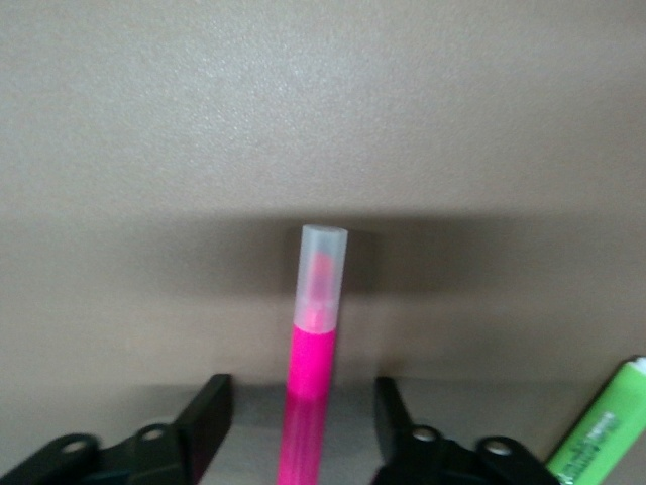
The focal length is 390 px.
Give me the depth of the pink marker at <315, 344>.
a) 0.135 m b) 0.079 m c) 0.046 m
a) 0.135 m

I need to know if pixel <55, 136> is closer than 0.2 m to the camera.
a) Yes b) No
a) Yes

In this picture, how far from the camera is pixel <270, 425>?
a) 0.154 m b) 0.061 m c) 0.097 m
a) 0.154 m

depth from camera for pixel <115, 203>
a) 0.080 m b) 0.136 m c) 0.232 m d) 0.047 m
b) 0.136 m

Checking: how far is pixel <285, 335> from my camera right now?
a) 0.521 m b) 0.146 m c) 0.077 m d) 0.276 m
b) 0.146 m

